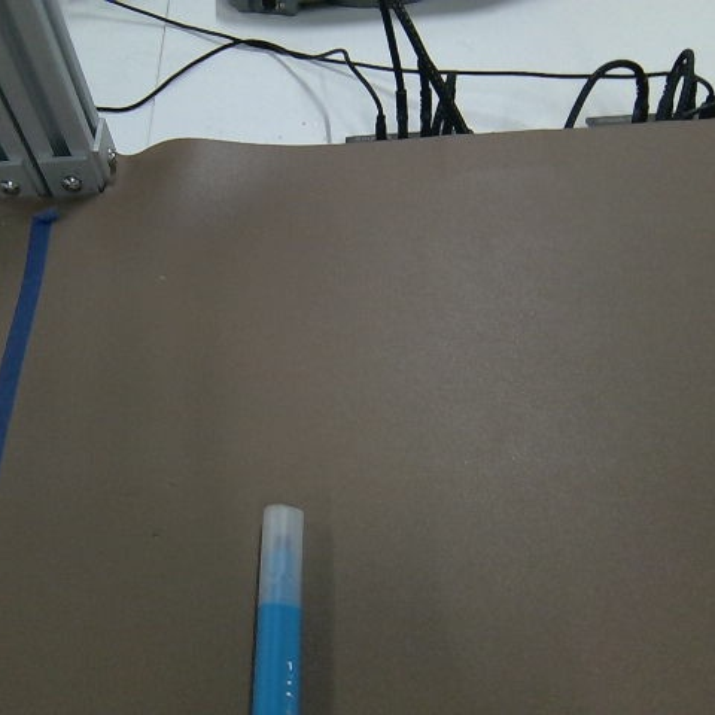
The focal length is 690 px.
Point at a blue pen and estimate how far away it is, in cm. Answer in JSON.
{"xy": [280, 551], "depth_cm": 24.8}
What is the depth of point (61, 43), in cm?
31.0
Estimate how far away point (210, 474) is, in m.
0.28
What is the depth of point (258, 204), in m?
0.36
